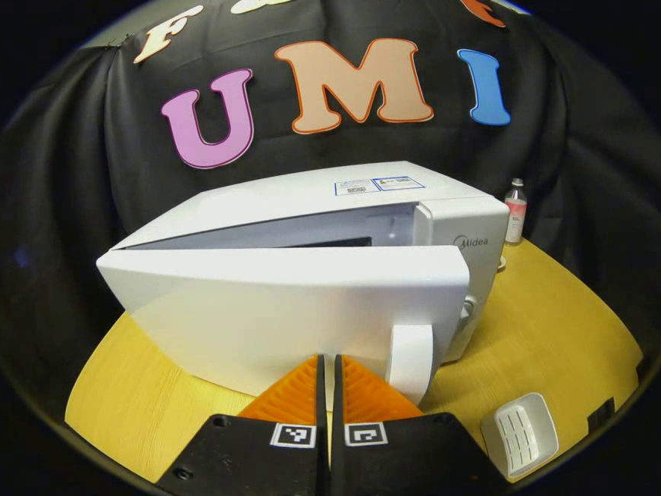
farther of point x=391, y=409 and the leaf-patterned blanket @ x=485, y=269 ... not in the image
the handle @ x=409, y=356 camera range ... 10.5 cm
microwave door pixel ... x=290, y=312
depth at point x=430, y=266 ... 10.4 cm
